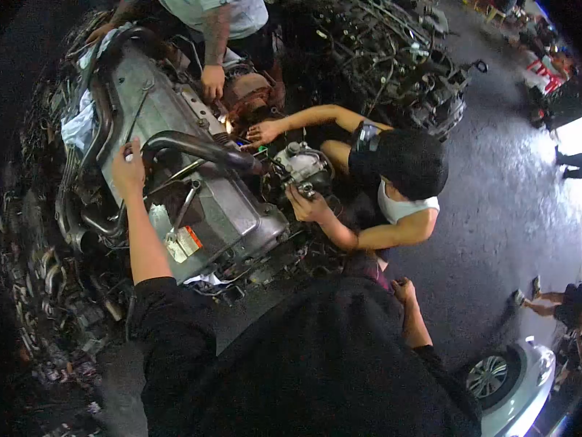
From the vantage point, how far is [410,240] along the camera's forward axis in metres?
0.702

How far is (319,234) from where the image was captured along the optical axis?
3.030ft

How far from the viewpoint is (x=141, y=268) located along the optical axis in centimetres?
34.8

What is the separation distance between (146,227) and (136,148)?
7.00 inches

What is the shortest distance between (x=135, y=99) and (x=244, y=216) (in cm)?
47.8

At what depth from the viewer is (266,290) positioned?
1024mm

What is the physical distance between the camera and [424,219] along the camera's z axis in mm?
647

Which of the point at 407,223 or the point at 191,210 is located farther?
the point at 407,223

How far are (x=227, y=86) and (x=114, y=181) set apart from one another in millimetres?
566

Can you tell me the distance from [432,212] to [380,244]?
22.0cm

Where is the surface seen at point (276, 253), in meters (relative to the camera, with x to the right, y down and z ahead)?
(-0.063, 0.151, 0.964)

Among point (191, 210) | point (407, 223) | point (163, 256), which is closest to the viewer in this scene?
point (163, 256)

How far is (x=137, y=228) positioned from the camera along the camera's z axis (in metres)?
0.371

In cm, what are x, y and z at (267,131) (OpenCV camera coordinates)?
(-8.0, -31.3, 75.9)

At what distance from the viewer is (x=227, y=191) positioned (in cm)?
50.2

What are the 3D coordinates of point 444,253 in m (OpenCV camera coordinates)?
(1.096, 0.234, 1.304)

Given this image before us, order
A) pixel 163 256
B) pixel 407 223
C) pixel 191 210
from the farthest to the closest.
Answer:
pixel 407 223
pixel 191 210
pixel 163 256

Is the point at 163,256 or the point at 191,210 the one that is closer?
the point at 163,256

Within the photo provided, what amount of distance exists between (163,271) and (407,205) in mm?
712

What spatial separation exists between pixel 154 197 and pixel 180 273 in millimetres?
205

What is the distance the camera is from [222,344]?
1132 mm

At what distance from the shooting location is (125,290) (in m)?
0.861
